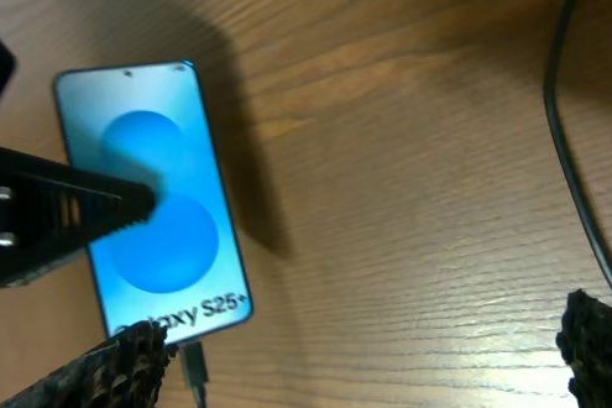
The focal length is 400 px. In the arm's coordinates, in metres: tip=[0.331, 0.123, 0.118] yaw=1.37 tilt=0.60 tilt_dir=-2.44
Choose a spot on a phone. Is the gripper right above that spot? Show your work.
Phone: at (167, 262)
Spot straight below the gripper: (466, 251)
Offset right in the picture ≈ -0.144 m
Offset up in the picture ≈ -0.009 m
Picture right, in the arm's axes = (cos(yaw), sin(yaw)) = (cos(1.37), sin(1.37)) = (0.199, 0.980)
Picture up, in the arm's axes = (-sin(yaw), cos(yaw)) = (-0.980, 0.199)
Move = offset right × picture right + offset up × picture up = -0.144 × (0.199, 0.980) + (-0.009) × (-0.980, 0.199) = (-0.020, -0.143) m
Goal = tip + move = (0.331, 0.123) + (-0.020, -0.143) = (0.311, -0.020) m
Distance to move = √((-0.020)² + (-0.143)²) = 0.144 m
Lined up (within 0.02 m)? 0.144 ≥ 0.02, so no
